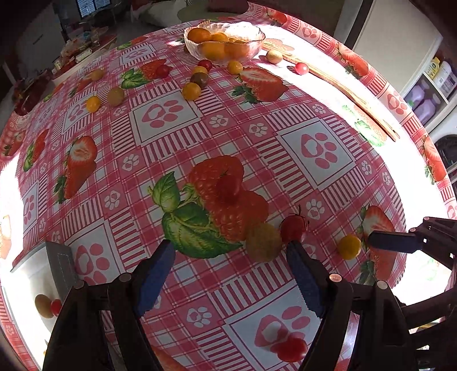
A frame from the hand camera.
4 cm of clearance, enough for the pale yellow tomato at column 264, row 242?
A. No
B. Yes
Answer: B
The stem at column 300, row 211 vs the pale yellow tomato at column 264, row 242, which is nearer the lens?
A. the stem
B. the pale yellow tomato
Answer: B
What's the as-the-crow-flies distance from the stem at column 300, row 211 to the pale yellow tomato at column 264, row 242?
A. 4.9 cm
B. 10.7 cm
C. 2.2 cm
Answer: A
